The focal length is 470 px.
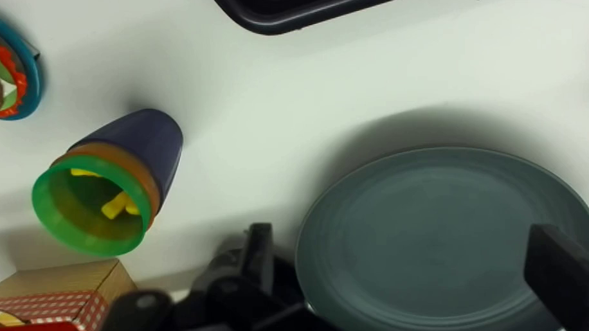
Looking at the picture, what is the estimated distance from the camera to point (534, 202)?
0.374 m

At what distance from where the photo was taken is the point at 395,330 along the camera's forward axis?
18.69 inches

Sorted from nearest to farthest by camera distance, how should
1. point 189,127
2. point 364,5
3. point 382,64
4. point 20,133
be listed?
point 364,5, point 382,64, point 189,127, point 20,133

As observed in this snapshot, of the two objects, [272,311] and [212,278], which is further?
[212,278]

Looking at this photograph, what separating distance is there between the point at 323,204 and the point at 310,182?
0.033 metres

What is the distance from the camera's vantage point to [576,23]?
0.312 meters

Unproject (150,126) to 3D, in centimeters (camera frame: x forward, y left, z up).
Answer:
(37.2, 11.2, 3.0)

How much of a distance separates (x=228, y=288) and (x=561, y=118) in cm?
32.5

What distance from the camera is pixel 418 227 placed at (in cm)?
41.7

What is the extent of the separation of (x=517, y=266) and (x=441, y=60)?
8.09 inches

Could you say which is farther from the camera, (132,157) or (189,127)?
(189,127)

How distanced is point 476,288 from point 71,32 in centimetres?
41.6

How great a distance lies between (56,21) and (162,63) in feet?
0.281

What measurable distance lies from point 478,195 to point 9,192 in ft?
1.481

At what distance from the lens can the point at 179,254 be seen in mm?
493

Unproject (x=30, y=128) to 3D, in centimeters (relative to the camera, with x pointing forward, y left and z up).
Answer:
(43.5, 23.9, 3.3)

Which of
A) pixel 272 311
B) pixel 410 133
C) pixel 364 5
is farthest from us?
pixel 410 133

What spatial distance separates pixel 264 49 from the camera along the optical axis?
35.7 cm

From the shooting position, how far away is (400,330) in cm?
47.5

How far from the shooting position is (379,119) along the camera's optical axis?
373 mm

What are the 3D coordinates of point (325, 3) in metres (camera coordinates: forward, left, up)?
(0.309, -0.020, 0.105)

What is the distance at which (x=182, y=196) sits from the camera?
0.449 meters
